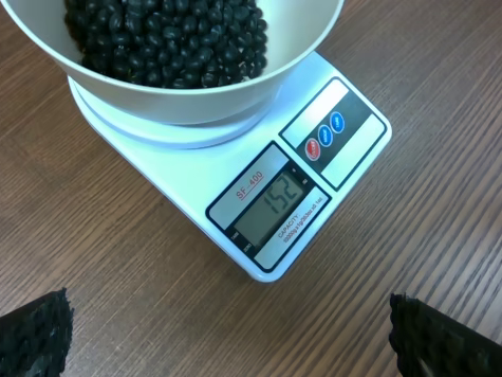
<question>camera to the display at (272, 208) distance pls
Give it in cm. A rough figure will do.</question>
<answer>22 centimeters or so.</answer>
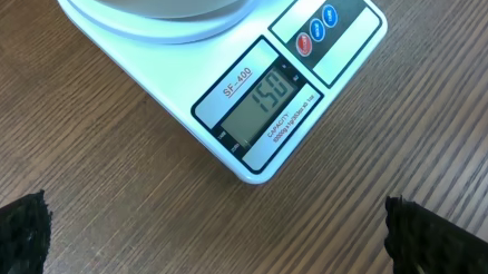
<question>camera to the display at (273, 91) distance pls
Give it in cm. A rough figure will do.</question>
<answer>22 centimeters or so.</answer>
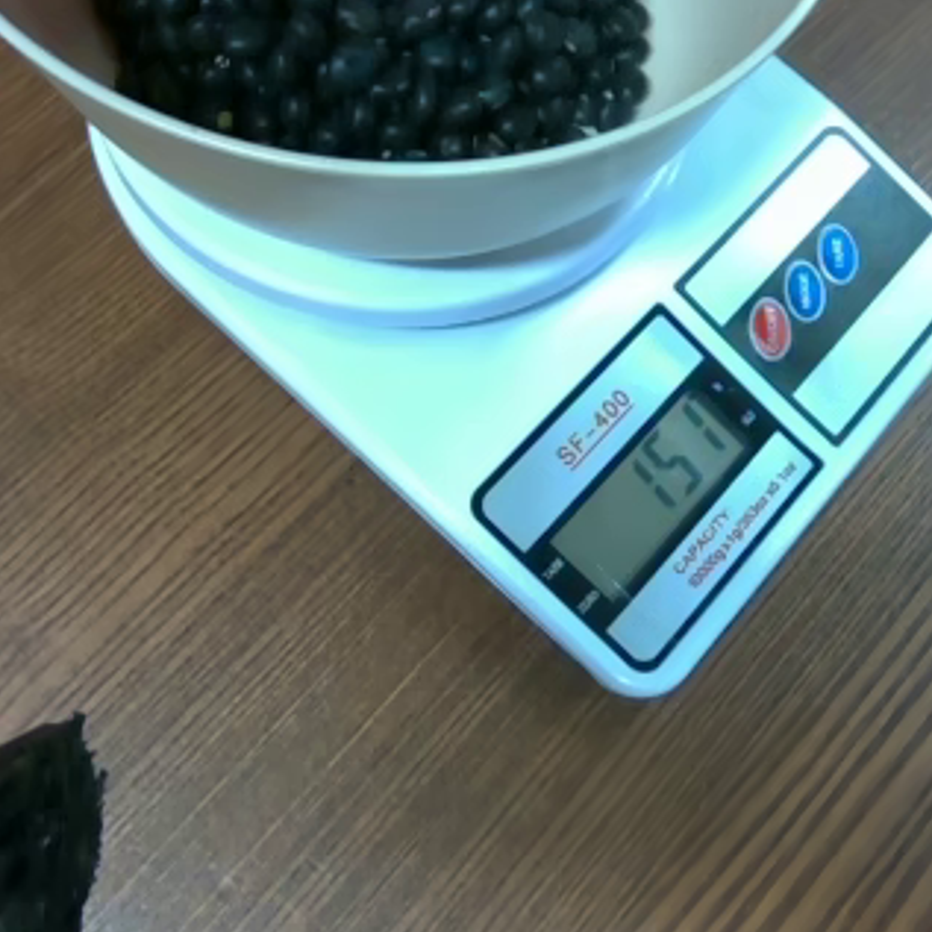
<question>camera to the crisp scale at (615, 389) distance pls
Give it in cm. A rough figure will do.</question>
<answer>22 centimeters or so.</answer>
